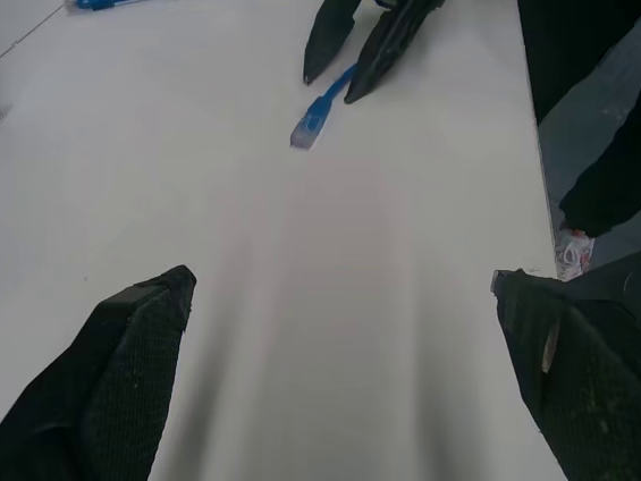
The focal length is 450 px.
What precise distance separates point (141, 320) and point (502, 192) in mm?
190

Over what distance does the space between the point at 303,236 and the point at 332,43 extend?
0.142 m

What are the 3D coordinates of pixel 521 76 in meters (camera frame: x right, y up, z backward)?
(0.122, 0.100, -0.275)

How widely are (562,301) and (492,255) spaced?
122mm

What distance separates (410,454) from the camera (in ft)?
0.480

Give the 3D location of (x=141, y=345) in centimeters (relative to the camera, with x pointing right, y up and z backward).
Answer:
(-2.9, -1.7, -7.2)

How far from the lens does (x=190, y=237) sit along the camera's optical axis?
8.16 inches

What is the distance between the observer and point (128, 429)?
67 millimetres

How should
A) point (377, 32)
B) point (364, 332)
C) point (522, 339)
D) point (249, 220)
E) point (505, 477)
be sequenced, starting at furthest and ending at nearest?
point (377, 32) → point (249, 220) → point (364, 332) → point (505, 477) → point (522, 339)

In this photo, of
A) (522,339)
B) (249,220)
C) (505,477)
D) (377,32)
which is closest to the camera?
(522,339)

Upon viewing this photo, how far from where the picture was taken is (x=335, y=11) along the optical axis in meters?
0.277

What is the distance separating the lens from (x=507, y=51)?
0.291 metres

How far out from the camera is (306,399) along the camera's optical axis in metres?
0.159

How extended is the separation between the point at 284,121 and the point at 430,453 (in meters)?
0.184

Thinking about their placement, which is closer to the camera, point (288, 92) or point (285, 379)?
point (285, 379)

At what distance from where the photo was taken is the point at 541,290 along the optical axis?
83mm

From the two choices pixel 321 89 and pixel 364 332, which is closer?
pixel 364 332

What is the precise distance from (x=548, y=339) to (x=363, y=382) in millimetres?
93

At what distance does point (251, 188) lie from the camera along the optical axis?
225mm

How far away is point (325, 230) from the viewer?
0.676ft

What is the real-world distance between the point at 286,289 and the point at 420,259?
5.9 cm

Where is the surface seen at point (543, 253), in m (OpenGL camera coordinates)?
(0.096, -0.006, -0.196)
